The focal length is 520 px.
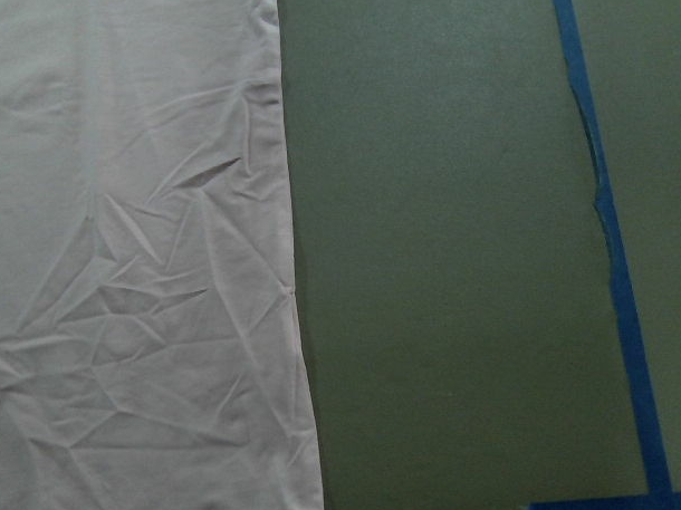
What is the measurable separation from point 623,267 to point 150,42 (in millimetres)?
291

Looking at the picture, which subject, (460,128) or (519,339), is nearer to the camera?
(519,339)

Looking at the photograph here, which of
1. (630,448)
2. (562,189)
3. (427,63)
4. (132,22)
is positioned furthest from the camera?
(132,22)

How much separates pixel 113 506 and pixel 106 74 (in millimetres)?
241

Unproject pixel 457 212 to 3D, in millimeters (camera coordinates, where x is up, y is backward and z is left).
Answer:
(22, -265, -60)

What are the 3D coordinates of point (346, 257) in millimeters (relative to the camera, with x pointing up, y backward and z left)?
(-1, -269, -3)

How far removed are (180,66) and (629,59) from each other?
0.25 m

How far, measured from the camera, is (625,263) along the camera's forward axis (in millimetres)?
249

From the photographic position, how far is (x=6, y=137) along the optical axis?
310 mm

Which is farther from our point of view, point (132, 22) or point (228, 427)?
point (132, 22)

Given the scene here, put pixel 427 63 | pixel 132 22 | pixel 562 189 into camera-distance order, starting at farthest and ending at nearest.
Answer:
pixel 132 22, pixel 427 63, pixel 562 189

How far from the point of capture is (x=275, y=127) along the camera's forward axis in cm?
28.8

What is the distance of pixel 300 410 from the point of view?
10.09 inches

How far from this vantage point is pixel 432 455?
0.24 m

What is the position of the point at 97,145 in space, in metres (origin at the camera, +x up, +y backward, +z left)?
(0.064, -0.300, 0.141)

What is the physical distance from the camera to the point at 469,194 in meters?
0.27

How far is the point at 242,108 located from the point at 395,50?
0.301 feet

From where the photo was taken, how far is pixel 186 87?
30.0 centimetres

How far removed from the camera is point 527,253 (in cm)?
25.6

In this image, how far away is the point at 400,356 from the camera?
255 millimetres

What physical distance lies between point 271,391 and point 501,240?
13.8cm

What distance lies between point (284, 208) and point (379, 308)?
74 millimetres

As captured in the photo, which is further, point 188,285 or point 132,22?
point 132,22
